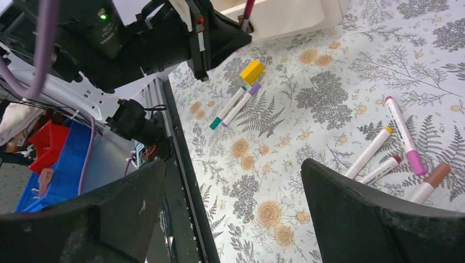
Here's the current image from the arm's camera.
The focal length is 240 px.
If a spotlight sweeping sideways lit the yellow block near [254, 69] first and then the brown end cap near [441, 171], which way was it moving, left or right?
right
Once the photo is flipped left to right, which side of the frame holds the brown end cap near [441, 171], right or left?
left
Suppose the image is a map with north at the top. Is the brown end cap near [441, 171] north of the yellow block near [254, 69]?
no
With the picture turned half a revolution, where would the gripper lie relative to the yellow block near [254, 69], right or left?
right
